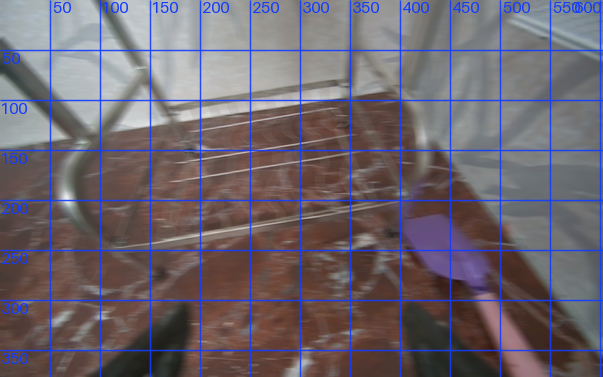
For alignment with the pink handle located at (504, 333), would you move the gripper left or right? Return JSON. {"answer": "right"}
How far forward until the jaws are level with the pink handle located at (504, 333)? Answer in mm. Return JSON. {"answer_mm": 51}
